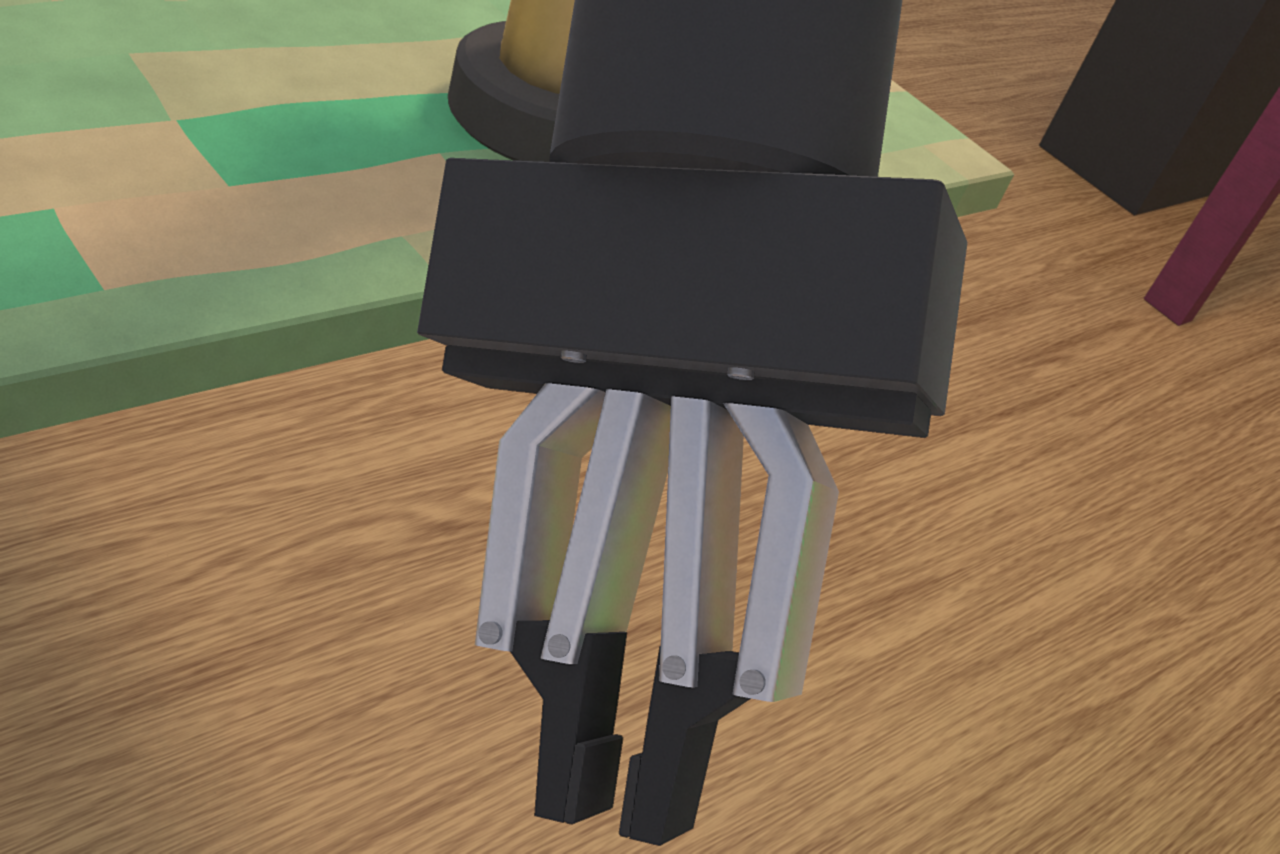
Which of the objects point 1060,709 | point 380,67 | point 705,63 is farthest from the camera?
point 1060,709

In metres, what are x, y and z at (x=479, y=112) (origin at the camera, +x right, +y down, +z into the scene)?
(-0.083, -0.163, 0.677)

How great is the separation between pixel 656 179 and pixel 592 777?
11.6 cm

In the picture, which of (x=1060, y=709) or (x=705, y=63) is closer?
(x=705, y=63)

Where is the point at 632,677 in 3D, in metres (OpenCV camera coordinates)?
(-0.009, 0.306, 1.600)

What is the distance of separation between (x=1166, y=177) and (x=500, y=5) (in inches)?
97.41

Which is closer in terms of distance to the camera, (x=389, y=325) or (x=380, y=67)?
(x=389, y=325)

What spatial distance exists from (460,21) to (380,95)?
11.6cm

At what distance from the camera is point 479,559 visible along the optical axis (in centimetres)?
167.5

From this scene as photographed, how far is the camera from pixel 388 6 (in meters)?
0.779

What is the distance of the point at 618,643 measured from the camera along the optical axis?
0.267 metres

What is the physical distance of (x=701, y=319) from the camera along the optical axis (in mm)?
241

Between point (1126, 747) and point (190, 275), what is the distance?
1.532 m

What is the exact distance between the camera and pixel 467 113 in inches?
26.94

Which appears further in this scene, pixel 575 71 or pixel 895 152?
pixel 895 152

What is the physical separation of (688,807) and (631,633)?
4.624 ft

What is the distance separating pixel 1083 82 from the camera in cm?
298.5

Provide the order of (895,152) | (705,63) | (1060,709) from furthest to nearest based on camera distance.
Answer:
(1060,709), (895,152), (705,63)

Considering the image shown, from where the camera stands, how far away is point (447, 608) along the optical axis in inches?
63.08

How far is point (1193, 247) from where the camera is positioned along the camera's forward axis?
2572mm

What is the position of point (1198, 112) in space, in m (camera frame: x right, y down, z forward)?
(1.192, -0.671, 2.799)

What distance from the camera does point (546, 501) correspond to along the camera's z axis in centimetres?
26.6

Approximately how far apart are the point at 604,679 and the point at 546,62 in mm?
474
